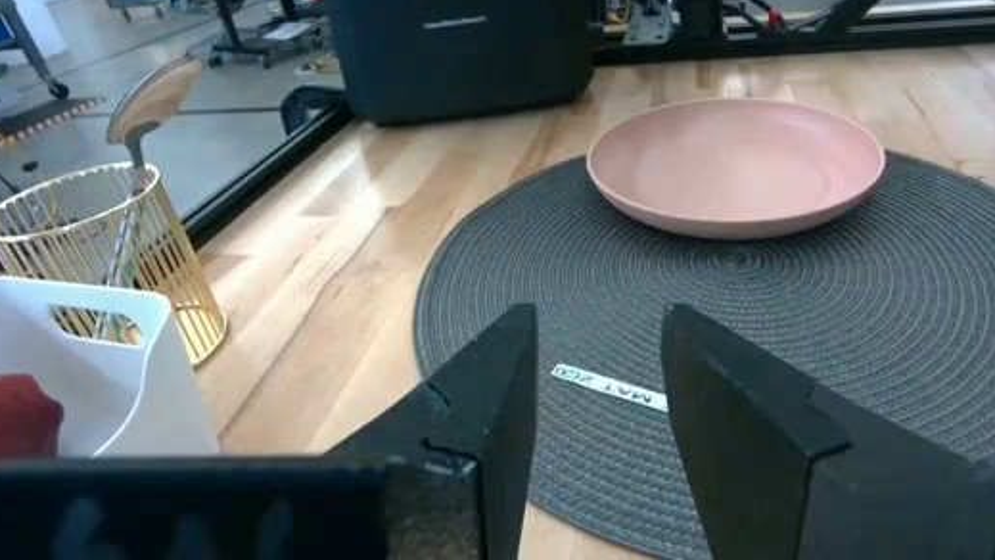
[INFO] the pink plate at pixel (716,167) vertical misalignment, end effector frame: Down 6.3 centimeters.
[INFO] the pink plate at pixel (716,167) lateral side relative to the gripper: Right.
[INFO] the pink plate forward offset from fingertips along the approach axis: 34.3 centimeters.
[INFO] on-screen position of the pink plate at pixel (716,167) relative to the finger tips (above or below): Above.
